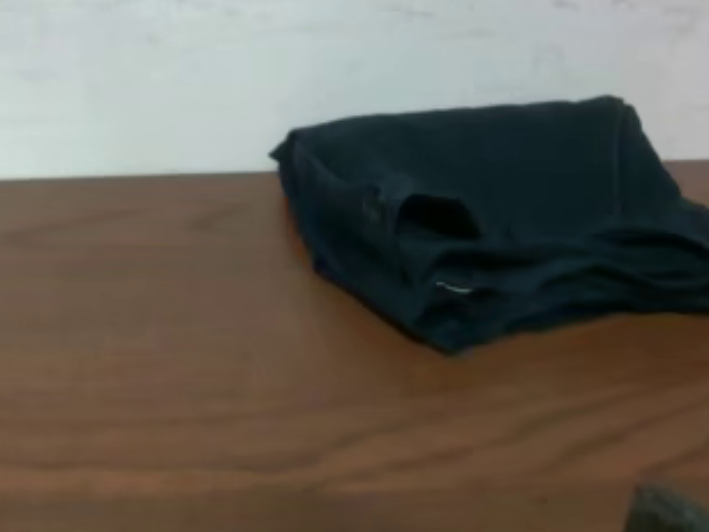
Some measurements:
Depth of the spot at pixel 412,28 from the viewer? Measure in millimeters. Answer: 579 millimeters
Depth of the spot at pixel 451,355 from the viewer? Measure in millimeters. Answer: 415 millimeters
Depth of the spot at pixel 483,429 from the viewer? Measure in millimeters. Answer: 367 millimeters
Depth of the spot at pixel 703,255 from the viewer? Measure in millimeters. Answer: 448 millimeters
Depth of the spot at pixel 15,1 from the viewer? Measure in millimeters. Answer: 519 millimeters
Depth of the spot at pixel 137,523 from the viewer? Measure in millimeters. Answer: 298 millimeters
